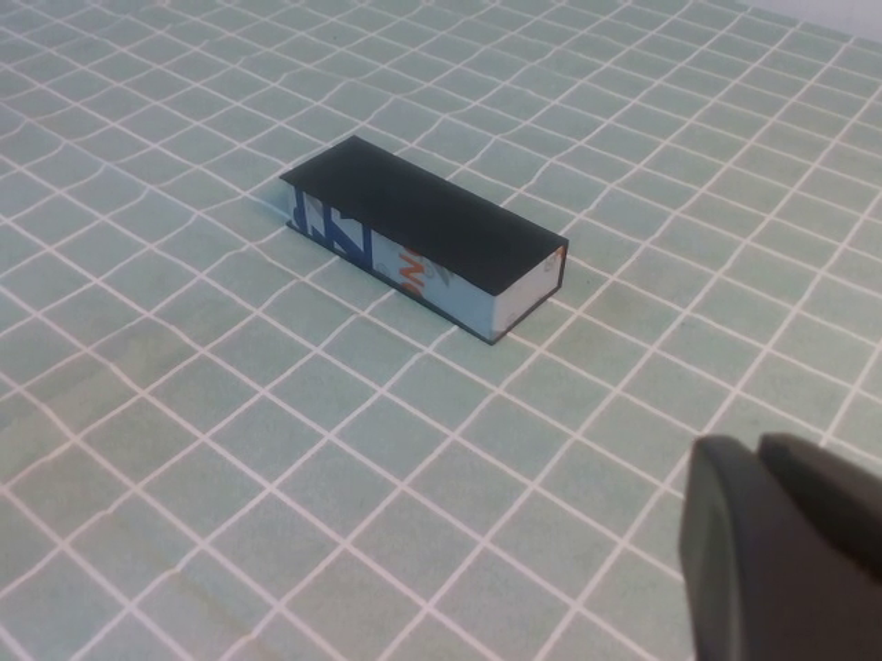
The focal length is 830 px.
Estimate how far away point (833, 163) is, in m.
0.668
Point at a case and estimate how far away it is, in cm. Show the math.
Position in the image: (426, 227)
Edges: (285, 173), (545, 300)
Size in the image = sqrt((545 - 285)^2 + (300 - 173)^2) = 289 px
Actual size: about 18.7 cm
Distance from the camera = focal length * actual size / size in the image = 830 * 18.7 / 289 = 53.7 cm
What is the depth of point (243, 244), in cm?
56.7
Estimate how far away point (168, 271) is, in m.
0.542
